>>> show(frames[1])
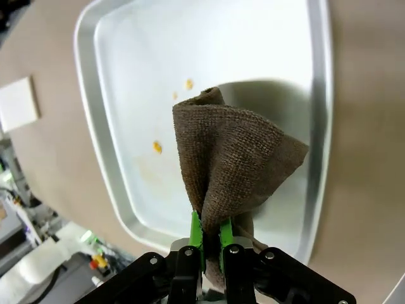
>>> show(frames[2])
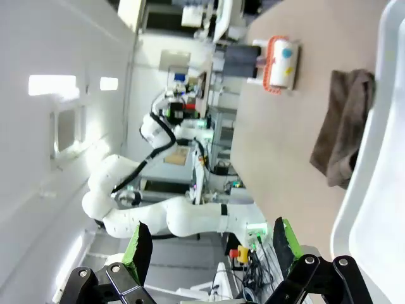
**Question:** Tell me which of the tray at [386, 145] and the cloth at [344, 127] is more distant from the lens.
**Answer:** The cloth

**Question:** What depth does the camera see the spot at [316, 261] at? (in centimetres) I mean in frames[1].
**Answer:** 24.1 cm

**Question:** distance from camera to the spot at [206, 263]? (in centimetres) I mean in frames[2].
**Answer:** 324.7 cm

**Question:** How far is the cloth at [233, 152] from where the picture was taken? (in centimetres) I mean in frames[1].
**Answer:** 11.2 cm

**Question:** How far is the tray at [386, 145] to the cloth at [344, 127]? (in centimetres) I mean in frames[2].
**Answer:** 6.3 cm

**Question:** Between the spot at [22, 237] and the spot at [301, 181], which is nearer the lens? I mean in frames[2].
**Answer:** The spot at [301, 181]

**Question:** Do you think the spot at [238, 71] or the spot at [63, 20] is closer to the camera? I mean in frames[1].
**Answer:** The spot at [238, 71]

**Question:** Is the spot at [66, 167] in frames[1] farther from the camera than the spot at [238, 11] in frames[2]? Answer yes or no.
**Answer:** No

